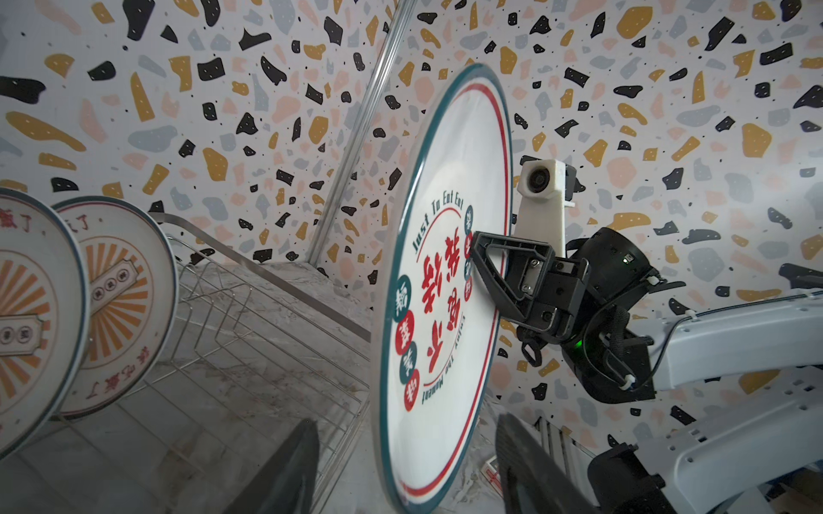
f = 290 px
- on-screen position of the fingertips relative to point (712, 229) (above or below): below
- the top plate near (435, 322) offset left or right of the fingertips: right by 18 millimetres
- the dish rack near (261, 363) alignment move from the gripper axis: left by 208 millimetres, down by 213 millimetres
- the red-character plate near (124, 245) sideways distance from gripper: left by 254 millimetres
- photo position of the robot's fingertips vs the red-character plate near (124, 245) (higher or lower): lower
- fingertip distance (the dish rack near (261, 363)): 396 millimetres
